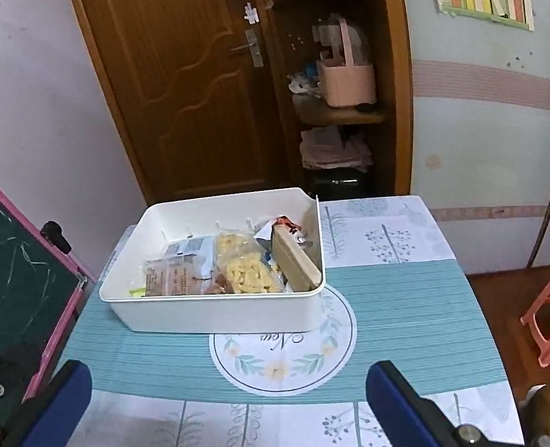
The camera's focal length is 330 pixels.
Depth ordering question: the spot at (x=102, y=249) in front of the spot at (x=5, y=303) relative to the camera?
No
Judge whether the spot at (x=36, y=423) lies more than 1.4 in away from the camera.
Yes
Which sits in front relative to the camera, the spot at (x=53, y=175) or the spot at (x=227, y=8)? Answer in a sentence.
When the spot at (x=53, y=175) and the spot at (x=227, y=8) are compared by distance to the camera, the closer is the spot at (x=53, y=175).
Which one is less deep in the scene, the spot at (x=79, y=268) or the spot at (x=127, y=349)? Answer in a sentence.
In the depth comparison of the spot at (x=79, y=268) and the spot at (x=127, y=349), the closer one is the spot at (x=127, y=349).
